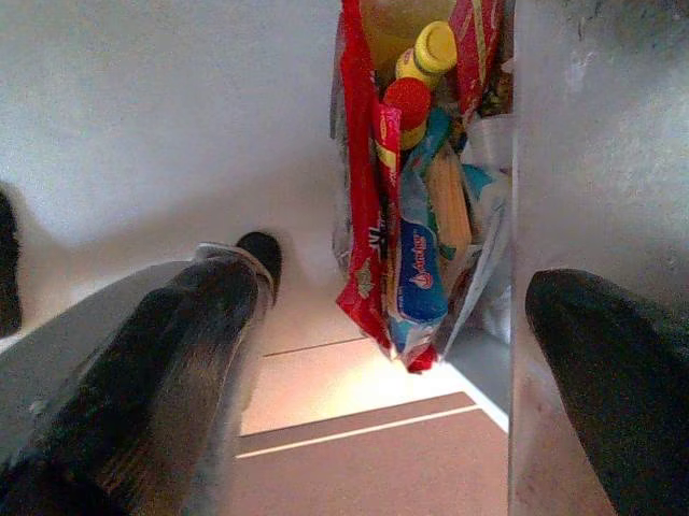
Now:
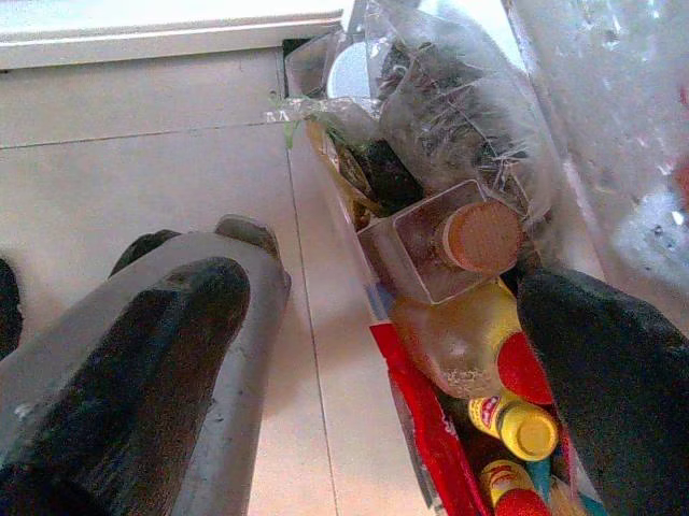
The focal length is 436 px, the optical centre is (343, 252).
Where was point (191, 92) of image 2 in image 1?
out of view
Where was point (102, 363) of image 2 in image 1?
on the gripper
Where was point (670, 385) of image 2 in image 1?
on the gripper
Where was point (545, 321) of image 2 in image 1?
on the gripper
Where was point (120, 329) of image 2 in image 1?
on the gripper
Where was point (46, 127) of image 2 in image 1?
out of view
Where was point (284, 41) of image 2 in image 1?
out of view
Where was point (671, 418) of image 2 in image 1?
on the gripper
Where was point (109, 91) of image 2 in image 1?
out of view
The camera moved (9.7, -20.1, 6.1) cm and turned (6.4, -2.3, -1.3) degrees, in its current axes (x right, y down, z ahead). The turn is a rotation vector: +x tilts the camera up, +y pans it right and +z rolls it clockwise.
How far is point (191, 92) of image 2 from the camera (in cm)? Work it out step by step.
In image 1: out of view, so can't triangulate
Depth ~ 57.9 cm
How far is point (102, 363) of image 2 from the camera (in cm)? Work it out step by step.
In image 1: it moves with the camera, so can't triangulate
Depth ~ 6.2 cm
